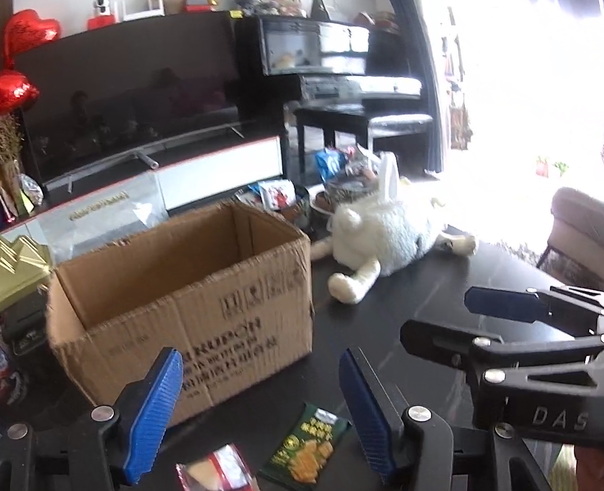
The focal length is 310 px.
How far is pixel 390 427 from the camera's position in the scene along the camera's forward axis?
7.1 cm

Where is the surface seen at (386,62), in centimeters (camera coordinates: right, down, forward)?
(69.9, -142.3, 207.9)

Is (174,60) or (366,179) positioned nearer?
(366,179)

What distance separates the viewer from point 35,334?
27.8 cm

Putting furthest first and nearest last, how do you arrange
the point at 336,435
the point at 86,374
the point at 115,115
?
the point at 115,115 > the point at 336,435 > the point at 86,374

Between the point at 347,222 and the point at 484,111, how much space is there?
3663mm

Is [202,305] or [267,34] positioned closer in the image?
[202,305]

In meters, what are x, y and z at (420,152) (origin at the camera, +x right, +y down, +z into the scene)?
(0.903, -0.707, 2.171)

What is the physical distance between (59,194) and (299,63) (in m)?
1.507

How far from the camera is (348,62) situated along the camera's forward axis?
6.183 ft

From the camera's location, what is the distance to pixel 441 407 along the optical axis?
0.922 ft

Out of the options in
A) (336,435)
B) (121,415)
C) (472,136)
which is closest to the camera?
(121,415)

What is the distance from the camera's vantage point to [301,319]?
1.028ft

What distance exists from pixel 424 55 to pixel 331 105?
889 mm

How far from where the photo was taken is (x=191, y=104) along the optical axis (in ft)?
4.964

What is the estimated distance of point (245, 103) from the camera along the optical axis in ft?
5.620

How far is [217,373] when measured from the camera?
26.8 centimetres

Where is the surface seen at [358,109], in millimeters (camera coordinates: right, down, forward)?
(374, -852, 1815)

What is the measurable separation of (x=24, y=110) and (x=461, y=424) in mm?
1801

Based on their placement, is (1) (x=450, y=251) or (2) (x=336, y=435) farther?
(1) (x=450, y=251)

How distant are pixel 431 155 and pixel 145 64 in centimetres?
196.2

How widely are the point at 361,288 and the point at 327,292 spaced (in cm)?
5.6

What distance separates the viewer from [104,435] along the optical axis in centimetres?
5.7
